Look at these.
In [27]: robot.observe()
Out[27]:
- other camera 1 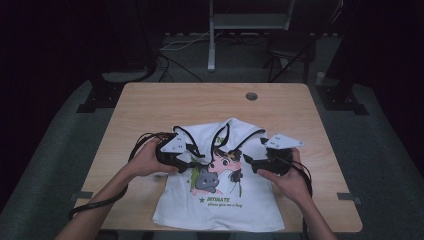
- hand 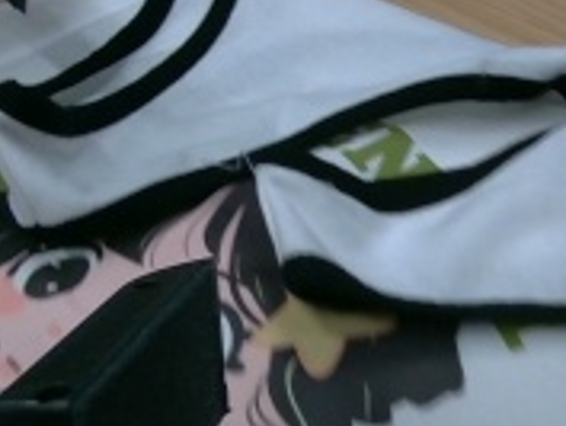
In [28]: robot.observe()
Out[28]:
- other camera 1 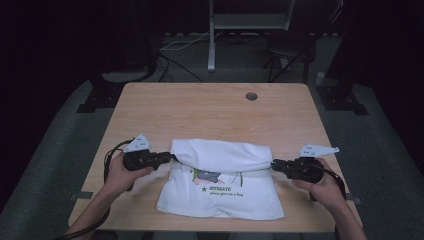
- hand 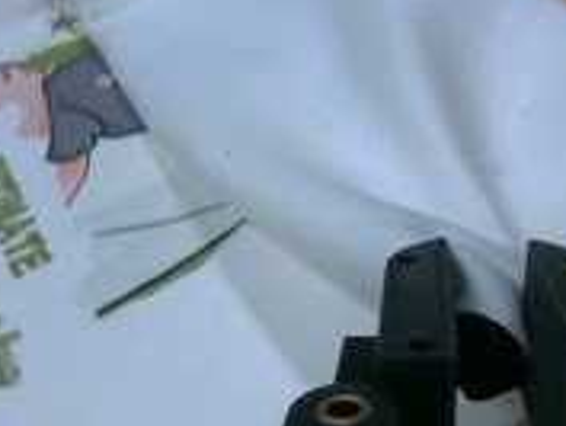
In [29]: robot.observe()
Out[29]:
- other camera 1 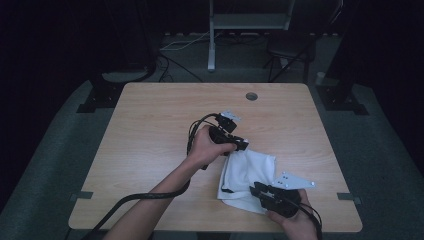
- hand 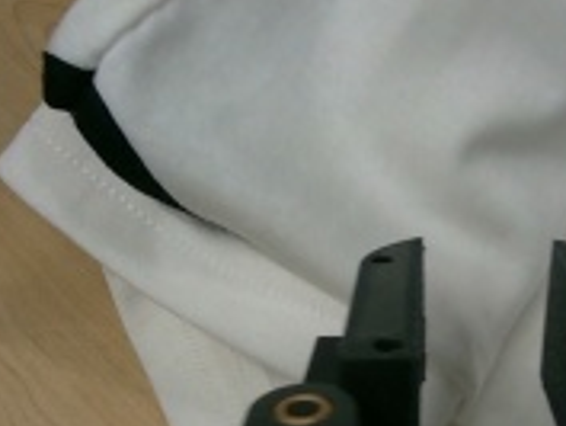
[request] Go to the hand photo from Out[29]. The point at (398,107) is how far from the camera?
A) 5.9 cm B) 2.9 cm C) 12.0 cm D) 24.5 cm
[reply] C)
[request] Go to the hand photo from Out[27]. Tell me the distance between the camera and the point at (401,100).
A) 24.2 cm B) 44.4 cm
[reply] A)
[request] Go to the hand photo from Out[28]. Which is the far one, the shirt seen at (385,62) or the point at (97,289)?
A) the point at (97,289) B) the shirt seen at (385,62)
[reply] A)
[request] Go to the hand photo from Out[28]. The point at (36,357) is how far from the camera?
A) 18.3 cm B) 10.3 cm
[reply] A)
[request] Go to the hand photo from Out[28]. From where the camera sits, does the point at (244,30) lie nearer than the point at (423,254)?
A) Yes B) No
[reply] B)
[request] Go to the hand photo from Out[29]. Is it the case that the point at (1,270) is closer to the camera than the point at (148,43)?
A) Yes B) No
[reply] B)
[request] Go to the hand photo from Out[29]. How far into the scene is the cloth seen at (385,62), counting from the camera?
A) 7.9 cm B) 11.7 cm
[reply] B)
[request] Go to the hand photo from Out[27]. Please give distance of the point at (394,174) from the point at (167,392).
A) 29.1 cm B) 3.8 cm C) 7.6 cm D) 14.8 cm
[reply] D)
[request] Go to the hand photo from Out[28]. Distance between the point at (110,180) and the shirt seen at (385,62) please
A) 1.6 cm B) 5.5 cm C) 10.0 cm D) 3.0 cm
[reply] C)
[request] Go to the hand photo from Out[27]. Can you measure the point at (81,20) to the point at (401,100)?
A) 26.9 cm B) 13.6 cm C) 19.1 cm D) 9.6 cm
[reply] B)
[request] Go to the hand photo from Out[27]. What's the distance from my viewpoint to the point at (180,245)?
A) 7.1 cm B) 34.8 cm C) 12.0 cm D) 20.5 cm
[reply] D)
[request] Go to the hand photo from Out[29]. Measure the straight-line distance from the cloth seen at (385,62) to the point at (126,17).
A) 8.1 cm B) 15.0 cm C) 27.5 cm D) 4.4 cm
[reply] D)
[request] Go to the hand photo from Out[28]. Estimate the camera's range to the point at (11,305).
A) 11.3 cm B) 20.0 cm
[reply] B)
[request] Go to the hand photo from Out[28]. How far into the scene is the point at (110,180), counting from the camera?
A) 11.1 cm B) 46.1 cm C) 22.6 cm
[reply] C)
